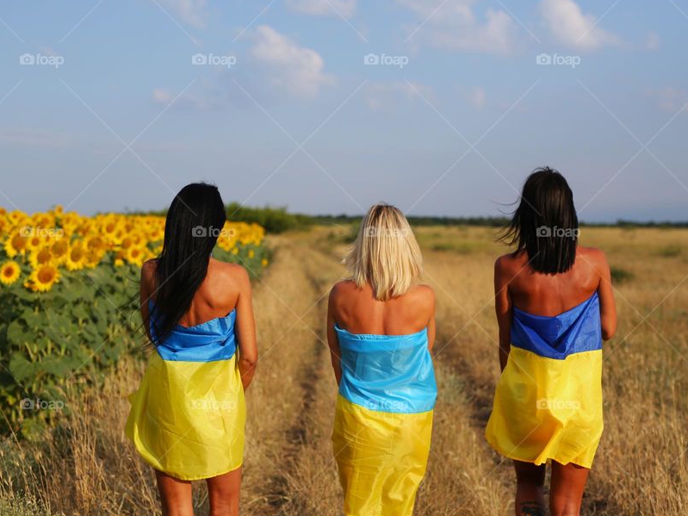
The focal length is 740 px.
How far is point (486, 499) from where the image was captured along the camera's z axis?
4.92 metres

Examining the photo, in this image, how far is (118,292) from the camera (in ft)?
30.5

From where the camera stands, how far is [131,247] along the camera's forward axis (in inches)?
371

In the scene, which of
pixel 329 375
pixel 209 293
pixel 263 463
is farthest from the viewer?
pixel 329 375

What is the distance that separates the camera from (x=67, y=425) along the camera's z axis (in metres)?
6.06

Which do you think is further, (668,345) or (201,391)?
(668,345)

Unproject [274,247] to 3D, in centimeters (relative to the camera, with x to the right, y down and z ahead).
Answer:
(-376, -56, 4000)

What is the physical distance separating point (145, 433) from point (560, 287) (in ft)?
7.31

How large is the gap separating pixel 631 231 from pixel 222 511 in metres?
70.0

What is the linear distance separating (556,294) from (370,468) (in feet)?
4.26

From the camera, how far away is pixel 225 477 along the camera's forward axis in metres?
3.66

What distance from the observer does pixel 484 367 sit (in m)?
9.49

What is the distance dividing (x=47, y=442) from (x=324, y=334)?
7.27m

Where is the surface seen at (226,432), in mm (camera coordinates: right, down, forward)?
(-573, 851, 3610)

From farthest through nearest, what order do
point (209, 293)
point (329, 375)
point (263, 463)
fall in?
1. point (329, 375)
2. point (263, 463)
3. point (209, 293)

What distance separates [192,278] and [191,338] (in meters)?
0.31

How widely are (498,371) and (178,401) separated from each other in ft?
21.2

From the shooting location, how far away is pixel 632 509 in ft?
15.8

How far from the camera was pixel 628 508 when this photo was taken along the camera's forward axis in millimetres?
4872

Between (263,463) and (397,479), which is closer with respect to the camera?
(397,479)

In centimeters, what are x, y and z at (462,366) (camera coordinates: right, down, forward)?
(161, 147, 993)

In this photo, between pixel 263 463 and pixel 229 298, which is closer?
pixel 229 298

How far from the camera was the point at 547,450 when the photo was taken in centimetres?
374
